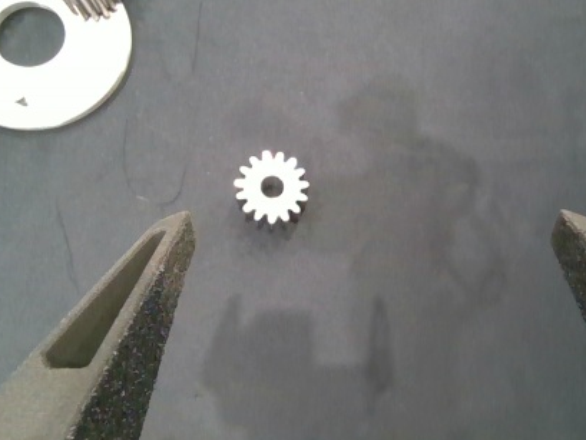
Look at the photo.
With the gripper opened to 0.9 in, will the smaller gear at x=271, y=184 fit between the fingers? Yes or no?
No
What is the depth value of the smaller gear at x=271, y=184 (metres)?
About 0.328 m
